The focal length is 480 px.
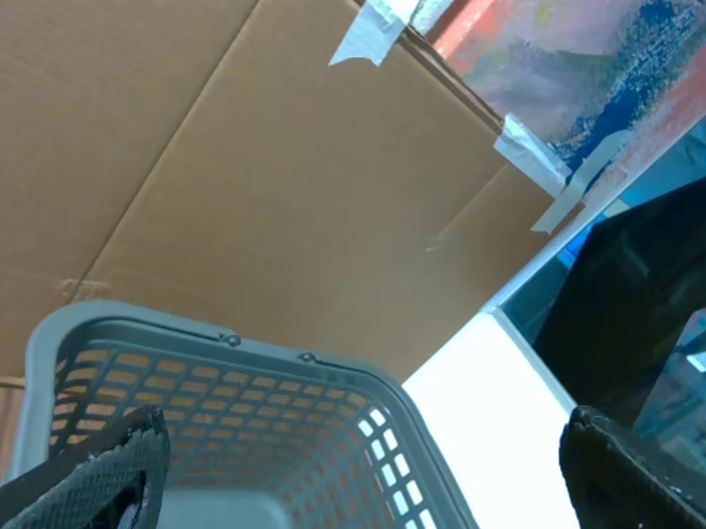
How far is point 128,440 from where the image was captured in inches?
3.32

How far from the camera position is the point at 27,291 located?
496 mm

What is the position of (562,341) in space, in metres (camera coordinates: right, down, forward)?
(0.344, 0.127, 0.774)

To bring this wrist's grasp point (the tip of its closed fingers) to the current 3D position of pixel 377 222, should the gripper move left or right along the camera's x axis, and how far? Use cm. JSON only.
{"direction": "right", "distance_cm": 3.1}

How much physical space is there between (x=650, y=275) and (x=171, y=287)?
26.98 inches

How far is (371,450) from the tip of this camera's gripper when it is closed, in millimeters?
539

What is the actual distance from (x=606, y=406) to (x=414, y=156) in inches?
18.78

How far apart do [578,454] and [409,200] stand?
53.6 centimetres

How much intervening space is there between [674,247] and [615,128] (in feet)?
0.672

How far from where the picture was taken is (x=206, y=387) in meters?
0.485

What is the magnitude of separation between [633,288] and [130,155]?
71.5 centimetres

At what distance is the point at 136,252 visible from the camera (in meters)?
0.514

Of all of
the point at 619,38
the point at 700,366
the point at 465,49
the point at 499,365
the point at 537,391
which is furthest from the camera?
the point at 499,365

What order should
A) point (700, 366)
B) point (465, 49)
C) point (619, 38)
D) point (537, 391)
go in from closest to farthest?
1. point (465, 49)
2. point (619, 38)
3. point (700, 366)
4. point (537, 391)

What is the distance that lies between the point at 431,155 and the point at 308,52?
0.201 metres

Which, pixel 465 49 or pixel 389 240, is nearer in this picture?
pixel 465 49

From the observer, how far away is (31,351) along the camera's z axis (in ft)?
1.080

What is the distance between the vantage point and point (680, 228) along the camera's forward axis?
708mm

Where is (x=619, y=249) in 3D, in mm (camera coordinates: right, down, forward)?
(432, -25, 760)

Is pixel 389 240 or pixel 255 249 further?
pixel 389 240

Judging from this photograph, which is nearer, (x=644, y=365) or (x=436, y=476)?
(x=436, y=476)

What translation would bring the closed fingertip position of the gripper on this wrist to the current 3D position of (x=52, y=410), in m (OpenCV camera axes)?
(-0.193, 0.060, 0.211)

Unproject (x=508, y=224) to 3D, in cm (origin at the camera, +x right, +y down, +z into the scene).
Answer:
(23.4, -6.1, 71.5)

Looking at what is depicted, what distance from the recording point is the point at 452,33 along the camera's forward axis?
0.492 m

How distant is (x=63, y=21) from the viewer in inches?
14.28

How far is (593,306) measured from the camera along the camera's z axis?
2.487 feet

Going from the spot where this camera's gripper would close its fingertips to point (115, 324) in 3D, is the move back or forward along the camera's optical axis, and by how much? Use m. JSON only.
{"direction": "forward", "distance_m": 0.298}
